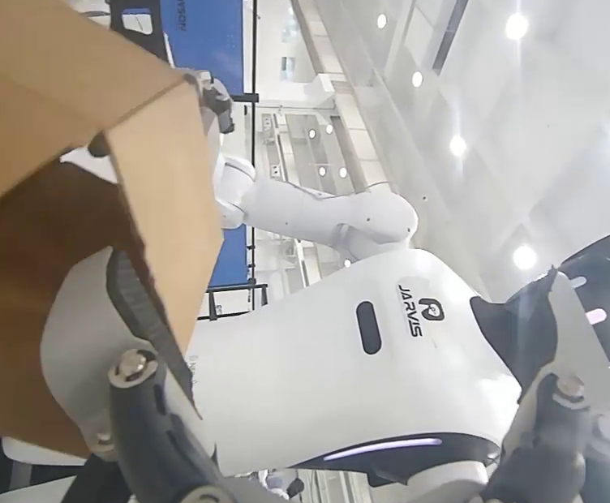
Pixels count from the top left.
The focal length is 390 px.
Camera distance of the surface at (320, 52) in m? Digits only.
6.93
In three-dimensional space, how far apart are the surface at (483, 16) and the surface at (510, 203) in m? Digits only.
2.47
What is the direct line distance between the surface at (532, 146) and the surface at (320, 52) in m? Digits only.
4.15
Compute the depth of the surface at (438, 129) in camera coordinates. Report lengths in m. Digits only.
5.71
